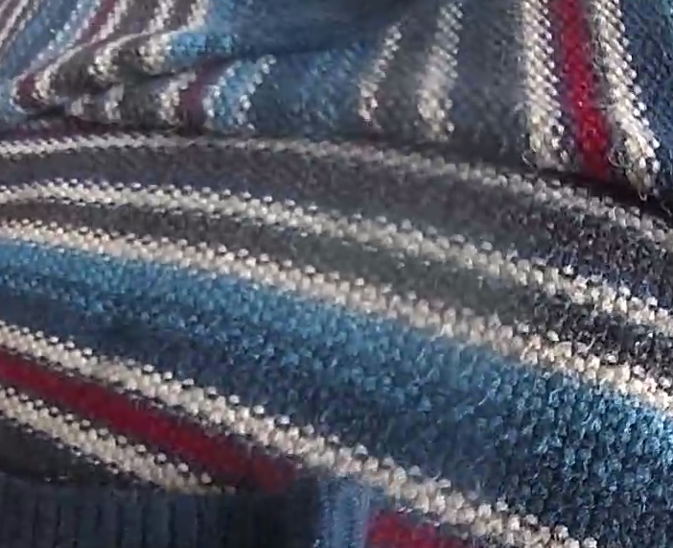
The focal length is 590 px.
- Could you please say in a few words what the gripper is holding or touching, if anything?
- Can't tell; no gripper is visible.
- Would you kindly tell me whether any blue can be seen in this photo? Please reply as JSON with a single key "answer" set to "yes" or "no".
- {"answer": "yes"}
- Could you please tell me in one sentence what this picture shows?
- The picture is a close-up of knitted fabric, which looks like a sweater, with blue, grey, cream and red stripes and a ribbed dark blue edge at the bottom.
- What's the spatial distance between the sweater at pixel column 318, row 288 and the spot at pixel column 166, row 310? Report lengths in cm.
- 4.7 cm
